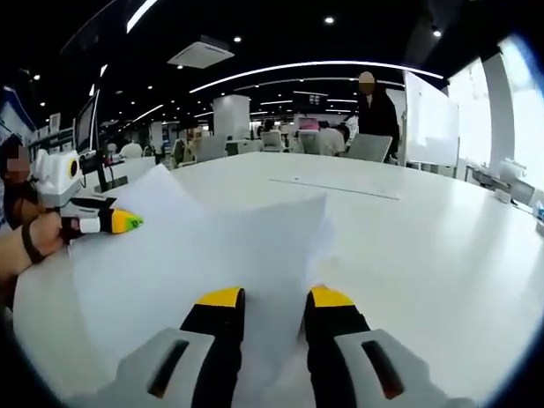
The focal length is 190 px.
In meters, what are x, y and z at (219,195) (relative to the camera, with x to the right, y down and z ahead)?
(-0.099, -0.017, 0.346)

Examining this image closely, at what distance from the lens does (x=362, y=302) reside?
4.32 inches

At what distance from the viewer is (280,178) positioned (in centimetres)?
46.1

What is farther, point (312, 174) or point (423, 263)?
point (312, 174)

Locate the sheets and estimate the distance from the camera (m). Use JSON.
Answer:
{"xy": [213, 248], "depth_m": 0.178}

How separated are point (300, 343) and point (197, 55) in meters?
3.693

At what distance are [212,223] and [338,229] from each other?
157mm

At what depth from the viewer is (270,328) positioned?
0.316ft

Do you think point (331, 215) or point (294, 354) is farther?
point (331, 215)

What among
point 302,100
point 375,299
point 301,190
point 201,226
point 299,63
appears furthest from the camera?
point 299,63

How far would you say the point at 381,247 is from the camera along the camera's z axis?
0.567 feet

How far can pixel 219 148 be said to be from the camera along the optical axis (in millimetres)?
2332

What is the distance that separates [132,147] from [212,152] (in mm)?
1726

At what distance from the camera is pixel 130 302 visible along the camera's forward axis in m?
0.097

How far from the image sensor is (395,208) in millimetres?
272

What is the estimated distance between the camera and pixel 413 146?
0.859 metres

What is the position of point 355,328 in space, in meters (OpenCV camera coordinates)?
(0.036, 0.054, 0.062)

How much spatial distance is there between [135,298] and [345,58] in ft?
14.711
